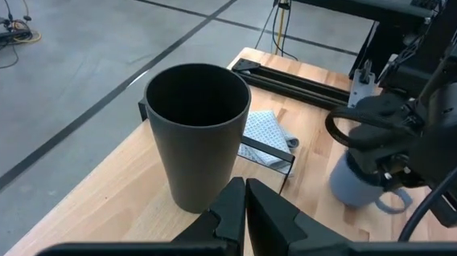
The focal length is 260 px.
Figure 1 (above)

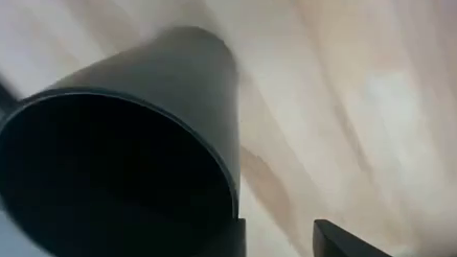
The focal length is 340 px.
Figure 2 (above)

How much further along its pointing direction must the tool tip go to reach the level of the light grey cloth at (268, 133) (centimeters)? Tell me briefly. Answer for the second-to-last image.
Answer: Estimated 37.7 cm.
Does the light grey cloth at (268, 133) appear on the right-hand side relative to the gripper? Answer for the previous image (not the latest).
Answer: Yes.
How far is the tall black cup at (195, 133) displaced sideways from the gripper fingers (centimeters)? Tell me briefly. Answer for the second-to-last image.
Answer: Probably 2.8 cm to the left.
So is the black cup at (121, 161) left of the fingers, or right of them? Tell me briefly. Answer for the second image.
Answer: Confirmed: left.
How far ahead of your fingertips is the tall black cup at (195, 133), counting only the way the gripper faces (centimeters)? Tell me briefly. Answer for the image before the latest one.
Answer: Roughly 7.5 cm.
